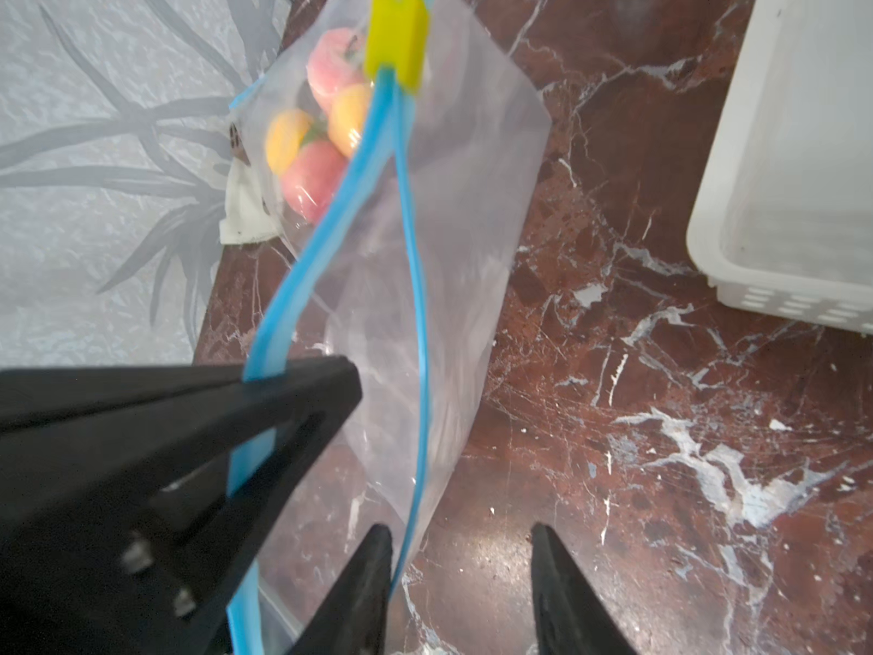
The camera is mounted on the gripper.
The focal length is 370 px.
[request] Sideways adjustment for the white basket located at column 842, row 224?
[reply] 0.195m to the right
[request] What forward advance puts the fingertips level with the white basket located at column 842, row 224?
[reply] 0.129m
